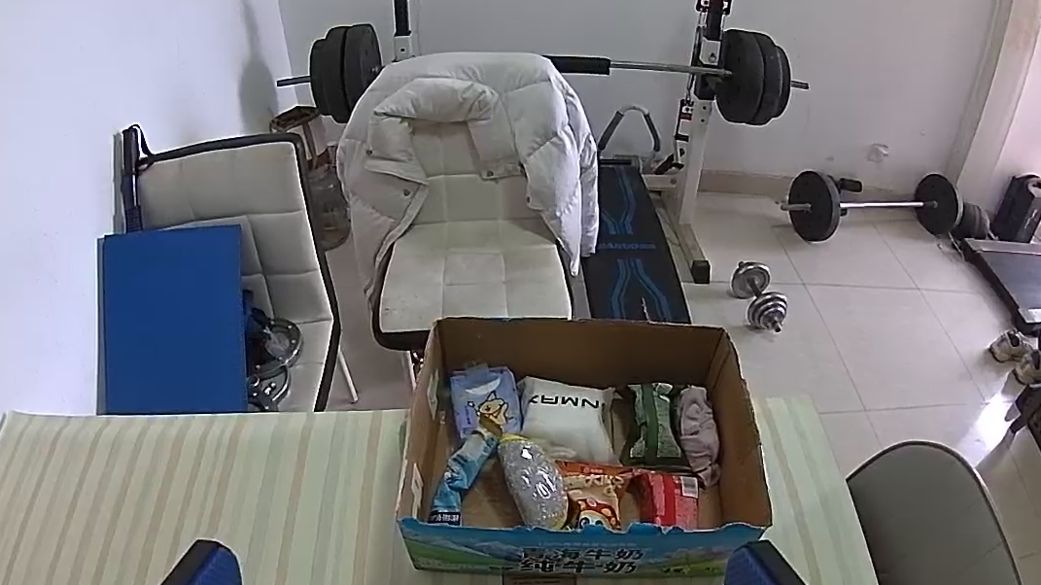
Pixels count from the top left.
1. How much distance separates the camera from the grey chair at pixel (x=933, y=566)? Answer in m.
0.473 meters from the camera.
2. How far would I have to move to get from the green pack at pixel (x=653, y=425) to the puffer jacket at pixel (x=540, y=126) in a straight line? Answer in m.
Just about 0.901 meters.
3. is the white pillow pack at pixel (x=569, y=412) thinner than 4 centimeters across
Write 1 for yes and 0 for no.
0
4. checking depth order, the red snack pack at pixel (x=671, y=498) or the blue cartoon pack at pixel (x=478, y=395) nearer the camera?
Should be the red snack pack.
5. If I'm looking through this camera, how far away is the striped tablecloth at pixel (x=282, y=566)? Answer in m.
The striped tablecloth at pixel (x=282, y=566) sits about 0.581 meters away.
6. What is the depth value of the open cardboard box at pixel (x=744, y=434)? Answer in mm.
The open cardboard box at pixel (x=744, y=434) sits about 558 millimeters away.
